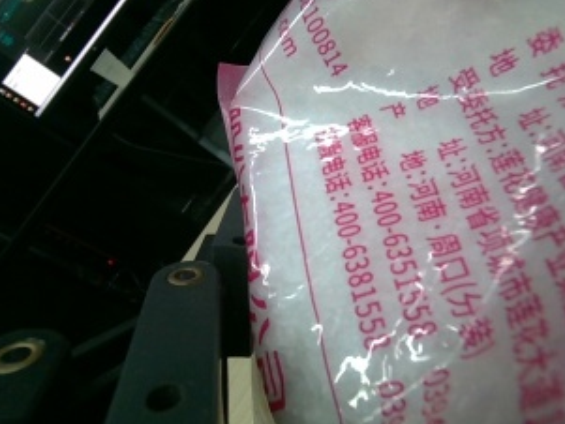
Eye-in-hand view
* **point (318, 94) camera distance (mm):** 88
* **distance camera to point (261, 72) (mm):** 95
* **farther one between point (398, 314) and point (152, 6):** point (152, 6)
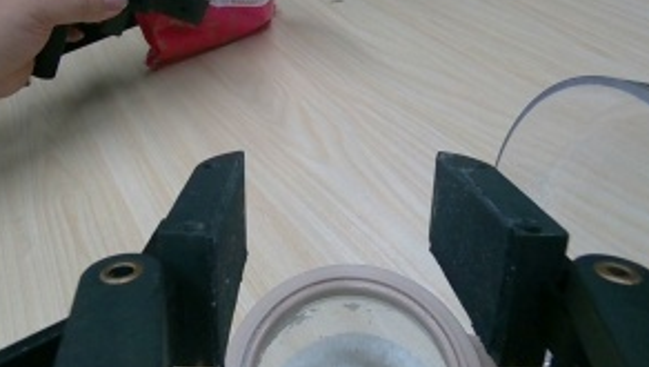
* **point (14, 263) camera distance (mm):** 300
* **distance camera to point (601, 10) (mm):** 444
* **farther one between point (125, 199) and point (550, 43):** point (550, 43)
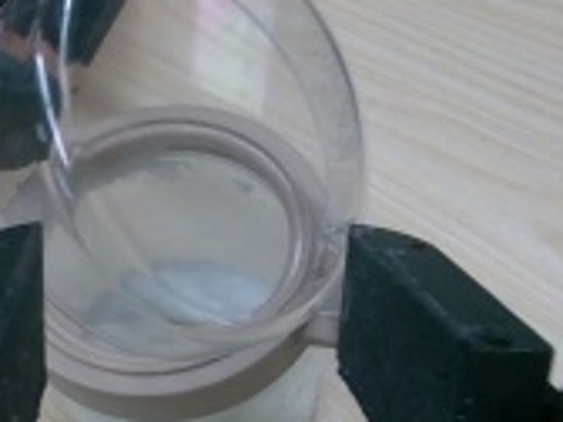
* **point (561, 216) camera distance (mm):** 279
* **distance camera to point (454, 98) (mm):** 312
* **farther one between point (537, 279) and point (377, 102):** point (377, 102)
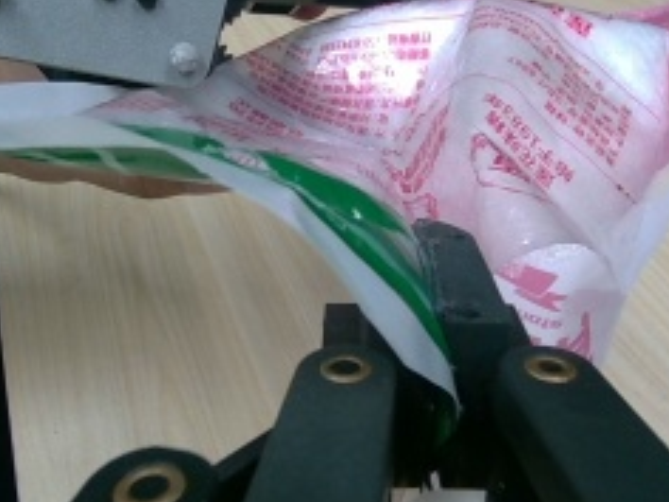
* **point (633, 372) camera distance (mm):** 280
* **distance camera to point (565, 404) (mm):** 65
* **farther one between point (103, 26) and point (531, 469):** point (103, 26)
